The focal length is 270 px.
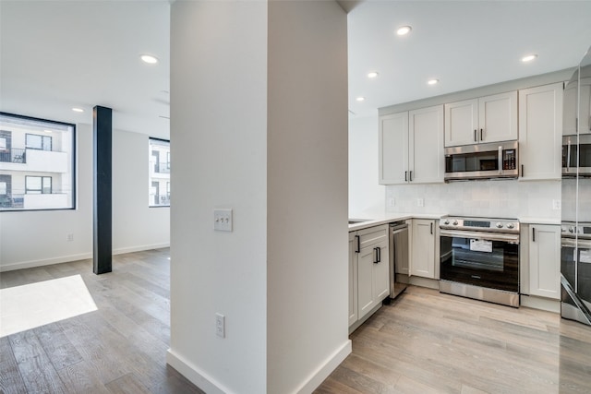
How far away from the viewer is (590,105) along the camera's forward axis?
1104 millimetres

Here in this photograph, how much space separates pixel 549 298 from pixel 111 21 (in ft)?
15.3

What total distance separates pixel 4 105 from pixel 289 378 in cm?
528

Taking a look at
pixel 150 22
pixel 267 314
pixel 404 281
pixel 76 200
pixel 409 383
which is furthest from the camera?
pixel 76 200

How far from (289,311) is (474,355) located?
5.04ft

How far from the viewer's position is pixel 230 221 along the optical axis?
1423mm

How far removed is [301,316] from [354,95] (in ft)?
9.39

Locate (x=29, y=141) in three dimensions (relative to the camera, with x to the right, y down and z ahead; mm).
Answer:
(-4292, -893, 4293)

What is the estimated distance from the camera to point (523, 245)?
110 inches

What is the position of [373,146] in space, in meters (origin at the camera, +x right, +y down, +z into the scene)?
(1.28, -0.83, 4.38)

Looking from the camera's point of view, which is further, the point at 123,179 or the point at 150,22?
the point at 123,179

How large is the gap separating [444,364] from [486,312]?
1.21 m

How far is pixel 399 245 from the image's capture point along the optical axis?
3.02 metres

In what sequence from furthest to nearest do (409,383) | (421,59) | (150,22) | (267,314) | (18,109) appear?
1. (18,109)
2. (421,59)
3. (150,22)
4. (409,383)
5. (267,314)

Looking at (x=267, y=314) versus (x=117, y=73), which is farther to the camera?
(x=117, y=73)

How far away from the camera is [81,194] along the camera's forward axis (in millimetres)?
4812

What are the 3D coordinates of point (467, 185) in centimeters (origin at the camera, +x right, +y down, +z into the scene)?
(225, -16, 348)

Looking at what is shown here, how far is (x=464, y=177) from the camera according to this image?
322cm

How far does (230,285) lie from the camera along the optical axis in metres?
1.44

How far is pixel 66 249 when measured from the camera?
469 centimetres

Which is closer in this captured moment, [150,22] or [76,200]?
[150,22]

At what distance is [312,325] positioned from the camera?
1.61m

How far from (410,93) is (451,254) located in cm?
202
